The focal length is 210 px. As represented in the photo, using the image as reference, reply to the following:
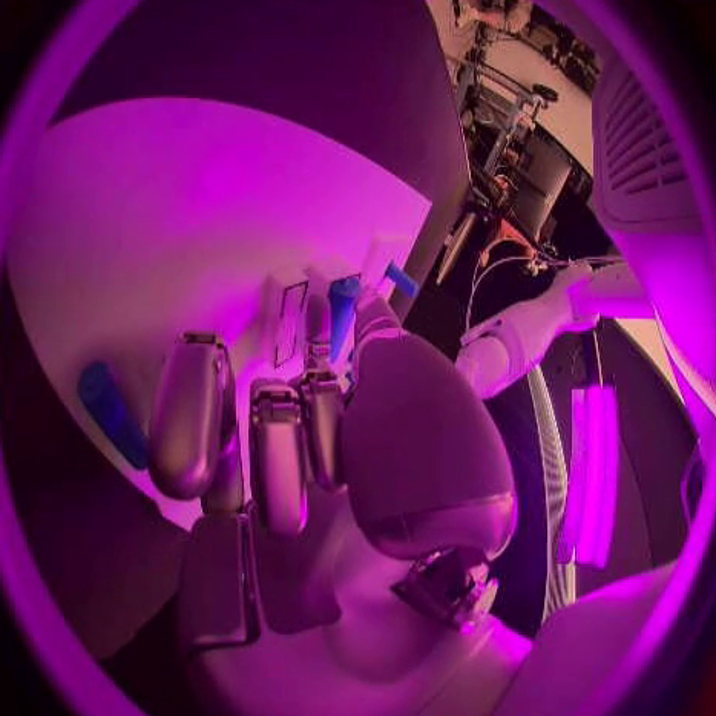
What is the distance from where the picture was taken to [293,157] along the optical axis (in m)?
0.074

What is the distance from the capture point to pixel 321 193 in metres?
0.101

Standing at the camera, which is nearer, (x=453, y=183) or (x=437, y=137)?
(x=437, y=137)

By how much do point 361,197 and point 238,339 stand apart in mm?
113

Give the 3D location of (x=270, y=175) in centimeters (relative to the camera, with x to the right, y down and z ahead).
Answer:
(-3.7, -6.3, 7.1)

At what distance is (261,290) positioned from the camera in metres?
0.105

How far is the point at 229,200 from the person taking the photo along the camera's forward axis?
62 millimetres

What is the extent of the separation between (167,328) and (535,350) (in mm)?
500

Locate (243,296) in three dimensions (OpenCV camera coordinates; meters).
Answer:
(-0.060, -0.026, 0.096)

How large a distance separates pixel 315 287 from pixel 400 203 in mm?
135

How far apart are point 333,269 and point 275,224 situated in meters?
0.053

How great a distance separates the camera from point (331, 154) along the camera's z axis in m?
0.089

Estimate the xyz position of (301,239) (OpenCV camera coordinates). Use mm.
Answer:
(-33, -55, 109)

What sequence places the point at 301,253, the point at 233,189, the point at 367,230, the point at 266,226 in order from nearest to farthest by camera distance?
the point at 233,189 → the point at 266,226 → the point at 301,253 → the point at 367,230

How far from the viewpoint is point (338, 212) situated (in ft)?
0.400

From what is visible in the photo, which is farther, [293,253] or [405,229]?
[405,229]

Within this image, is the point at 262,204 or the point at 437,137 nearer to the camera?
the point at 262,204

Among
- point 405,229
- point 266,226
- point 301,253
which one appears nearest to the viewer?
point 266,226

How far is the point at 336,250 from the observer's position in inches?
5.70

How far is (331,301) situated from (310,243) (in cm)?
3.5

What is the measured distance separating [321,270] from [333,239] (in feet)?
0.076

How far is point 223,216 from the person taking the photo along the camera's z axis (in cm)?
6.4

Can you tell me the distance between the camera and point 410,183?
0.182m
